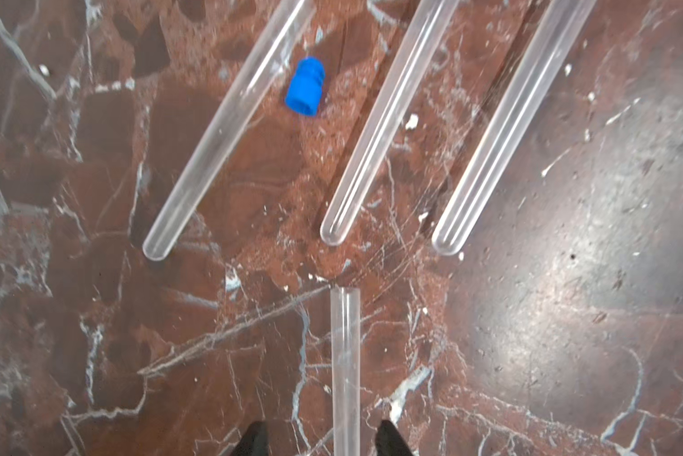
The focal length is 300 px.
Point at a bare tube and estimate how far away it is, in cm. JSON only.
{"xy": [568, 11], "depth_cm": 12.6}
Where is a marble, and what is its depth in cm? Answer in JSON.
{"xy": [559, 352], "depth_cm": 14.4}
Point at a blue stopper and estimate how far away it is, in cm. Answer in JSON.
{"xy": [306, 85], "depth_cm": 14.0}
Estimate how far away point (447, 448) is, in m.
0.161
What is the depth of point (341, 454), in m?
0.175
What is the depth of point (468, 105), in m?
0.139
